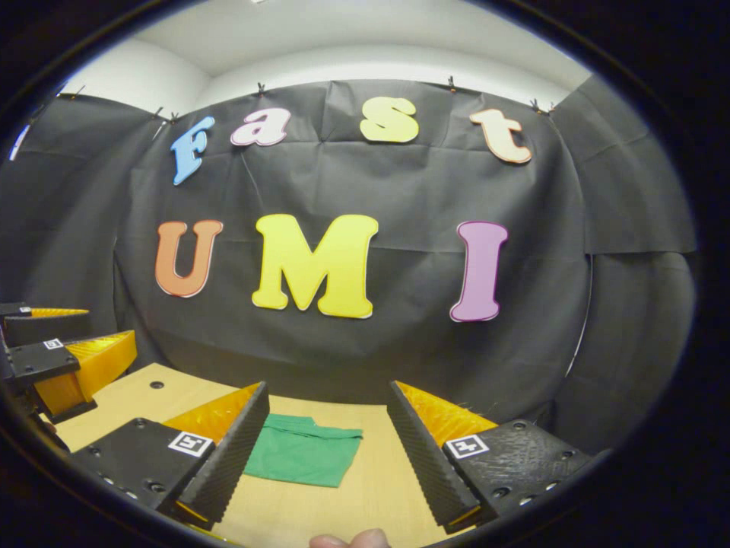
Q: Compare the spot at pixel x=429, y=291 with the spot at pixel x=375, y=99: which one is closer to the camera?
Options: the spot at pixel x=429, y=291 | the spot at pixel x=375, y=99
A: the spot at pixel x=429, y=291
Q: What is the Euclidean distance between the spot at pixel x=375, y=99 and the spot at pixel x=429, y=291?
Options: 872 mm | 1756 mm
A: 872 mm
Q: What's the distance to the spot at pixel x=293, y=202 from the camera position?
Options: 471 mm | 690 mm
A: 690 mm
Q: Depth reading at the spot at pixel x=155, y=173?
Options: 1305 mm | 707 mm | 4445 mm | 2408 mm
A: 707 mm
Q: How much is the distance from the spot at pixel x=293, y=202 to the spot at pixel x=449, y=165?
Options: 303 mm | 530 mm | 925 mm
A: 530 mm
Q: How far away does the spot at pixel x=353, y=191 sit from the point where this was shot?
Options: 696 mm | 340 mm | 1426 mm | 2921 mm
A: 696 mm
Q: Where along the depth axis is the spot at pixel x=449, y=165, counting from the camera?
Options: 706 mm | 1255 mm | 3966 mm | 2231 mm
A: 706 mm
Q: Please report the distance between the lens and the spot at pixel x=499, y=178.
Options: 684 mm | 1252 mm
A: 684 mm
